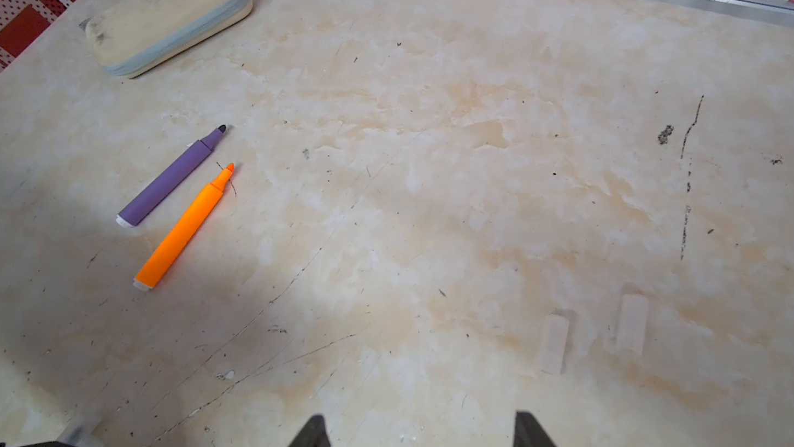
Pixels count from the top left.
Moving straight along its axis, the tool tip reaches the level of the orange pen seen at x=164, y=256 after 20.3 cm.
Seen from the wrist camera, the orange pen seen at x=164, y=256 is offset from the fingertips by 21.8 cm left.
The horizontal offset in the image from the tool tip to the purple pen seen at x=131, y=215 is 26.3 cm left.
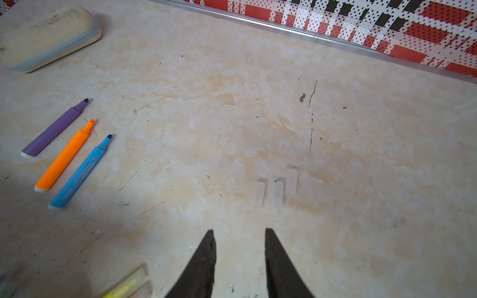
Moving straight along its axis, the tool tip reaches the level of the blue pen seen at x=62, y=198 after 12.1 cm.
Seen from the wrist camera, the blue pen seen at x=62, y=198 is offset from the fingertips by 26.1 cm left.
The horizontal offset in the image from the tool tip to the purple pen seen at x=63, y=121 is 30.7 cm left.
